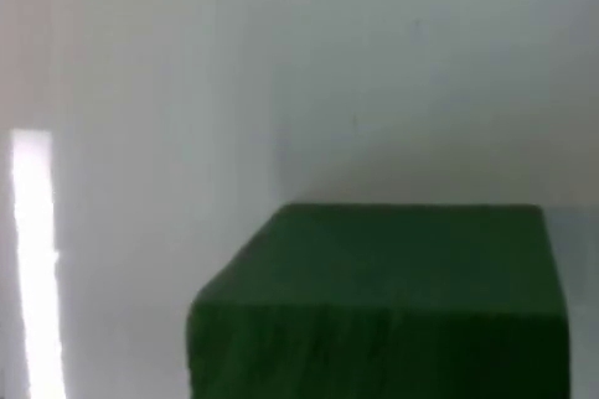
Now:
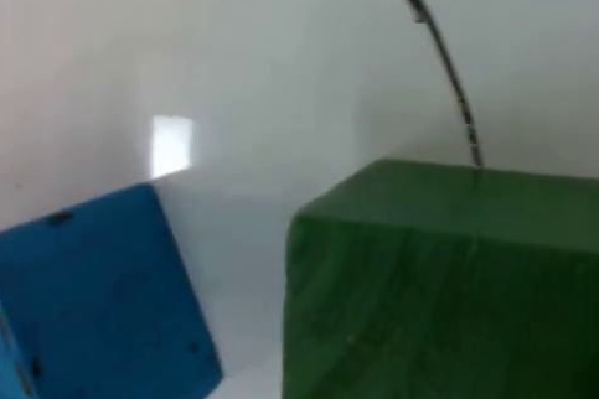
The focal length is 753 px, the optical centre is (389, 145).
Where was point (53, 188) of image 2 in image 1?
out of view
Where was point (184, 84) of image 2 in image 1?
out of view
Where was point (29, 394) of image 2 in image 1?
out of view
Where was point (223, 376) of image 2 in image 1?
out of view
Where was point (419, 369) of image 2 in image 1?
out of view
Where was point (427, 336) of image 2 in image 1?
out of view
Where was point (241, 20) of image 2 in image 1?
out of view
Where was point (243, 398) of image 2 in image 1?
out of view
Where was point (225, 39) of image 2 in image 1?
out of view
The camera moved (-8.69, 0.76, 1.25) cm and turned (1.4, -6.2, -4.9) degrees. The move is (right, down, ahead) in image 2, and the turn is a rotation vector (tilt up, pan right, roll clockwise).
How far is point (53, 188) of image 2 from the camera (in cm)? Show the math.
Match in image 1: out of view, so can't triangulate
Depth by eye ≈ 18.4 cm
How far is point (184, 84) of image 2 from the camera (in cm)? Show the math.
Match in image 1: out of view, so can't triangulate
Depth by eye ≈ 17.1 cm
